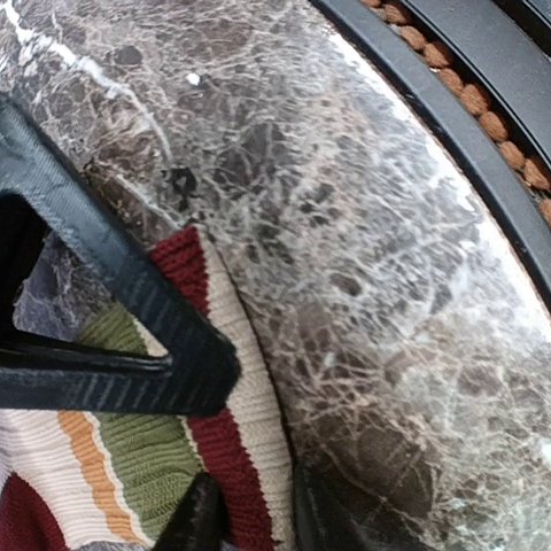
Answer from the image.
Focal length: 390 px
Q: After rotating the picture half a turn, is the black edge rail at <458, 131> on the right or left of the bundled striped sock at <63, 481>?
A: left
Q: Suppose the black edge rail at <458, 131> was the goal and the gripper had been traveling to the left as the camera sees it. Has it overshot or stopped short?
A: overshot
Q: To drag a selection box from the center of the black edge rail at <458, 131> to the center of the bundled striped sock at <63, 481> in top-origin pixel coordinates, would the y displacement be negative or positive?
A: positive
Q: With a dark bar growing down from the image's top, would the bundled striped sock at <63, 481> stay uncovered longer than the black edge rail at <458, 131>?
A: yes
